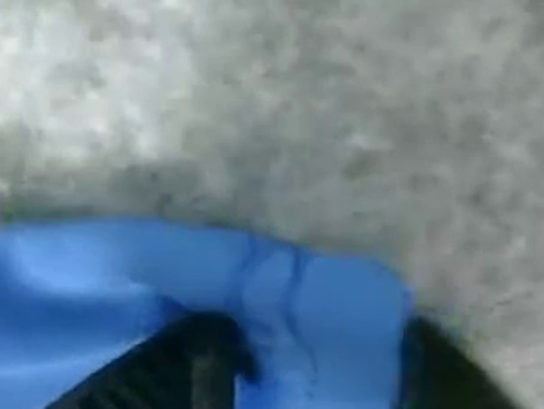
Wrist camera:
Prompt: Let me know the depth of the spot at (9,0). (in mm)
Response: Approx. 103 mm.

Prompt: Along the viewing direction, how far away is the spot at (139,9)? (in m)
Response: Approx. 0.10 m.

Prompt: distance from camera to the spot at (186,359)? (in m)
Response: Approx. 0.12 m.

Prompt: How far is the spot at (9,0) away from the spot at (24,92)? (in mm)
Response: Approx. 13 mm.

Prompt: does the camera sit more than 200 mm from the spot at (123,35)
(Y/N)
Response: N.

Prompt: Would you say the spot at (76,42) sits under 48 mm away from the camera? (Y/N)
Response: N.

